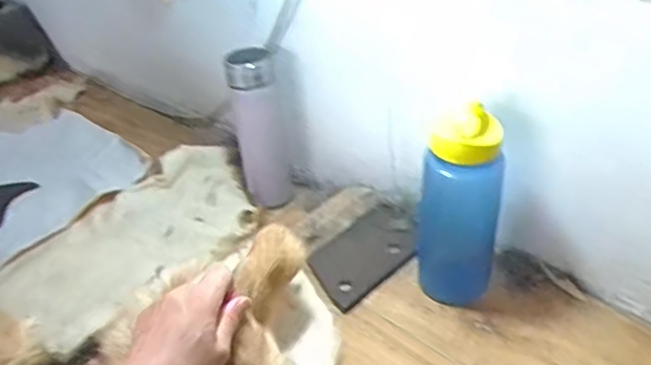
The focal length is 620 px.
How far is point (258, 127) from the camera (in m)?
0.833
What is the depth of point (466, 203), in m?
0.615
